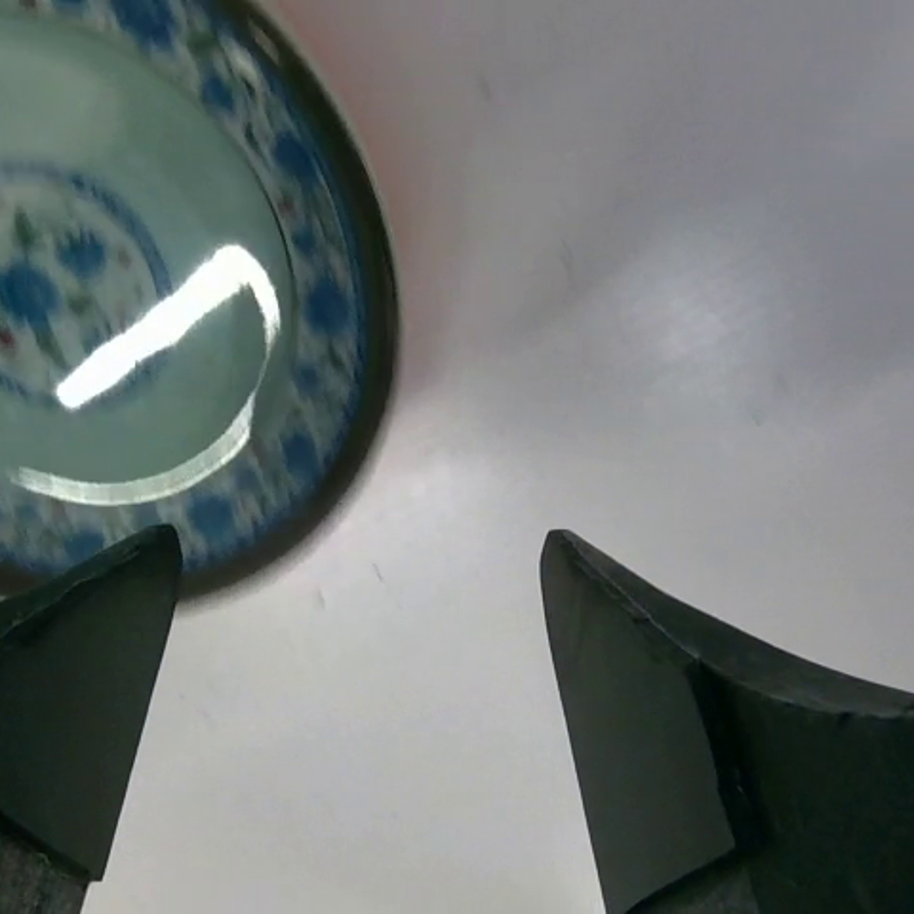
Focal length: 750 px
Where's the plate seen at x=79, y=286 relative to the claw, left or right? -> Left
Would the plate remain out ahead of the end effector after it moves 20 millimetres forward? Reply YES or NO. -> YES
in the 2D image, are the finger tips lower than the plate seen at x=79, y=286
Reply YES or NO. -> YES
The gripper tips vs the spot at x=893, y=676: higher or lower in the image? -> Higher
